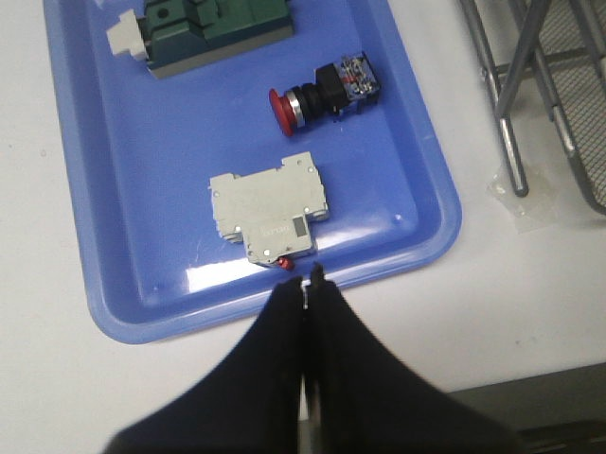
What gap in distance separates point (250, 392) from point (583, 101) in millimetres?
353

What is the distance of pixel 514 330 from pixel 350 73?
21.2 centimetres

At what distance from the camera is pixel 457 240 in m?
0.334

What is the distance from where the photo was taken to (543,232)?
0.330 meters

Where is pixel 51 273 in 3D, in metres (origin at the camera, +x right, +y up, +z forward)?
(-0.195, -0.053, 0.362)

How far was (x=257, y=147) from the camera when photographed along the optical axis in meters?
0.361

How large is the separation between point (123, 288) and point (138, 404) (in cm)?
8.4

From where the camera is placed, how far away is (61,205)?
14.67 inches

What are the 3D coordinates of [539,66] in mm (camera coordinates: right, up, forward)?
(146, 87, 291)

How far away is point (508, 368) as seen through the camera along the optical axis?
31.2 cm

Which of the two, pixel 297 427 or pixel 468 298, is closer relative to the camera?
pixel 297 427

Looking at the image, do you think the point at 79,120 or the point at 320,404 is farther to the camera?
the point at 79,120

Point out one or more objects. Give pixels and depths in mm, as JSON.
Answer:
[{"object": "button", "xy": [321, 93], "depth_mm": 335}, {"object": "white block", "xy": [270, 211], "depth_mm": 316}, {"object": "green block", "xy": [213, 28], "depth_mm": 351}, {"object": "blue tray", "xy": [416, 152], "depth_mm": 330}]

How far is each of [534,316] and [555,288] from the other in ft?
0.079

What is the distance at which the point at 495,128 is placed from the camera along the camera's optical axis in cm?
35.1

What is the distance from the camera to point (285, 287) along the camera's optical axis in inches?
4.64

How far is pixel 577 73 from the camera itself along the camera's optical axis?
1.125ft

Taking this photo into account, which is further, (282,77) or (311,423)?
(282,77)
